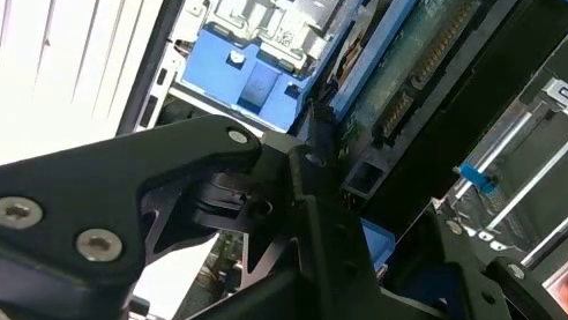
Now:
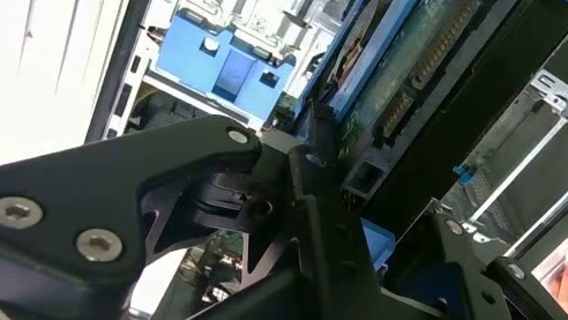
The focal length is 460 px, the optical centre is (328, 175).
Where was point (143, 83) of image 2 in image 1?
[169, 95]
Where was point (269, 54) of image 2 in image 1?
[294, 67]
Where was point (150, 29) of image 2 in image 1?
[177, 42]
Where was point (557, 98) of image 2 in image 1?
out of view
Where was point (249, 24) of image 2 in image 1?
[275, 38]
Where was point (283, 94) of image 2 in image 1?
hidden
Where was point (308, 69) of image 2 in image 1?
hidden
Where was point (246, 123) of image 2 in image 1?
hidden
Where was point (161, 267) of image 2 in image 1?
[180, 274]
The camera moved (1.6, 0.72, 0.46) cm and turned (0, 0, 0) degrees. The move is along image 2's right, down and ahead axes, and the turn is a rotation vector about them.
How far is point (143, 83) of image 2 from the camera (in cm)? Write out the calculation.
Match in image 1: (169, 95)
Lens distortion: small
With the camera's turn undone = (169, 95) rotated by (0, 0, 0) degrees = (169, 95)
Disparity in x = 169 - 143 = 26 px
Pixels from centre = 169 - 328 = -159 px
Depth = (focal length · move right - pixels from centre · move ahead) / disparity = (460 · 1.6 - (-159) · 0.46) / 26 = (736 - (-73.14)) / 26 = 809.14 / 26 = 31.1 cm
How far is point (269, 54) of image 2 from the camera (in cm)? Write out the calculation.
Match in image 1: (294, 67)
Lens distortion: small
With the camera's turn undone = (294, 67) rotated by (0, 0, 0) degrees = (294, 67)
Disparity in x = 294 - 269 = 25 px
Pixels from centre = 294 - 328 = -34 px
Depth = (focal length · move right - pixels from centre · move ahead) / disparity = (460 · 1.6 - (-34) · 0.46) / 25 = (736 - (-15.64)) / 25 = 751.64 / 25 = 30.1 cm
